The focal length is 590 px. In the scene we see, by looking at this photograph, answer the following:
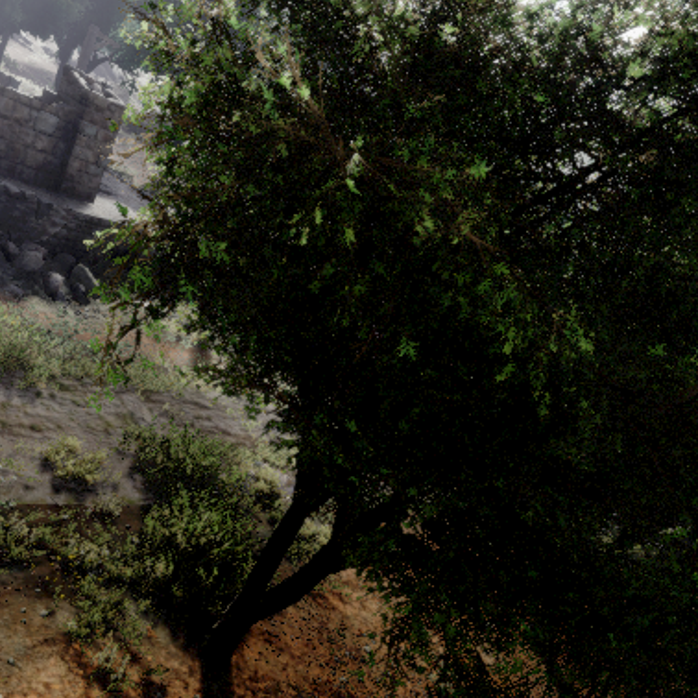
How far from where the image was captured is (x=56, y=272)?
14.2 meters

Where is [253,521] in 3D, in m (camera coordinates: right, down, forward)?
(-1.45, 2.60, 8.44)

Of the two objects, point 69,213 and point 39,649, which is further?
point 69,213

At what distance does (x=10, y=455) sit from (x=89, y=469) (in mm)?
1139

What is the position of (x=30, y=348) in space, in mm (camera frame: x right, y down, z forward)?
(-5491, 8, 9494)

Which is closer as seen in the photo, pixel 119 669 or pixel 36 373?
pixel 119 669

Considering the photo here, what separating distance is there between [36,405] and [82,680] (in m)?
4.99

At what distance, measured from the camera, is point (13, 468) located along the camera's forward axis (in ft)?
23.0

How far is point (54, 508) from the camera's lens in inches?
269

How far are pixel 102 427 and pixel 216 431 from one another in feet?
8.84

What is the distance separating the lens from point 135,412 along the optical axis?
10.2 m

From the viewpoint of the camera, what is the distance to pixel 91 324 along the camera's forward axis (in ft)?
43.1

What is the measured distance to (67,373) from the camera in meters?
10.1

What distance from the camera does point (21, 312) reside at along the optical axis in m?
11.5

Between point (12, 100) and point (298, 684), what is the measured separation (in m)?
14.6

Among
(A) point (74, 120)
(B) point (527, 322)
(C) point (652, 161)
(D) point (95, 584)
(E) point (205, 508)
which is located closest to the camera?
(B) point (527, 322)

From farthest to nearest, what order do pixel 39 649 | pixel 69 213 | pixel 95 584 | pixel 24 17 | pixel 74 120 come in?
pixel 24 17 > pixel 74 120 > pixel 69 213 > pixel 95 584 > pixel 39 649

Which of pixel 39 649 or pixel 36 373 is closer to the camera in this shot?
pixel 39 649

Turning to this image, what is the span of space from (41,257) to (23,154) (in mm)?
3463

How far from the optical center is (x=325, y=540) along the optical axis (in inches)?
381

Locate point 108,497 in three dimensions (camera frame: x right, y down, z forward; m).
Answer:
(-3.32, 2.05, 7.51)

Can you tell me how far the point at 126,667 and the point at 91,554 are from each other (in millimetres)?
1422

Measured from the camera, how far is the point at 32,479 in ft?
22.8
